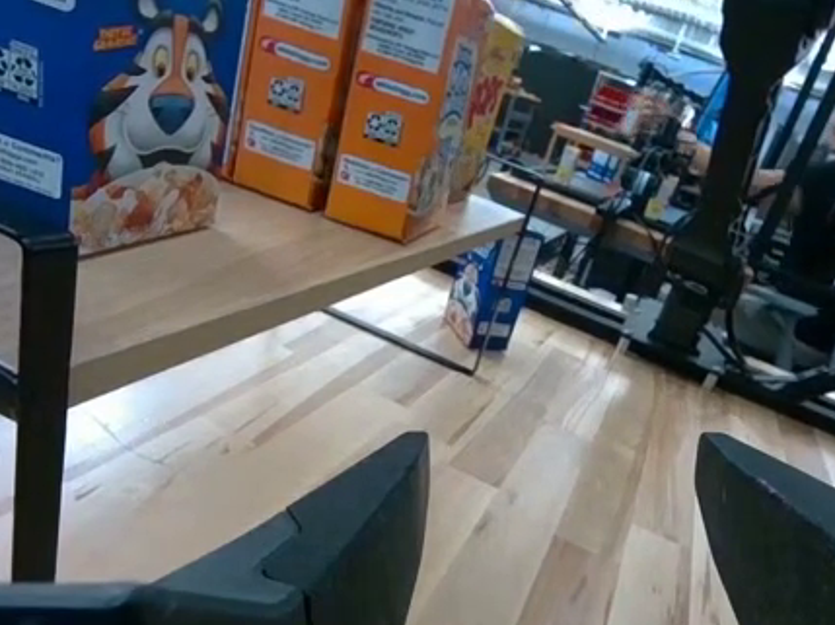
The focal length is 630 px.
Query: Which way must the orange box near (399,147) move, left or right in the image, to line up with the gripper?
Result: right
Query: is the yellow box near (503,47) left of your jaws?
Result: Yep.
